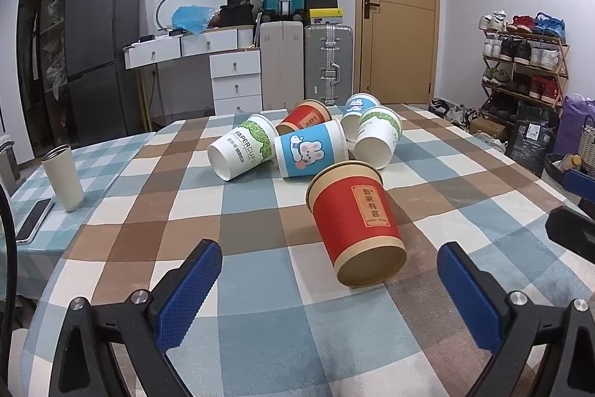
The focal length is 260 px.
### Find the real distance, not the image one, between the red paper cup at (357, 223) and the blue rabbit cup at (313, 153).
151 millimetres

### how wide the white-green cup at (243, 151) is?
58 millimetres

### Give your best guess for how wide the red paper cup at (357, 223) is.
57 millimetres

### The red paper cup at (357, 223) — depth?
175 millimetres

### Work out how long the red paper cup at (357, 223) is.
104 millimetres

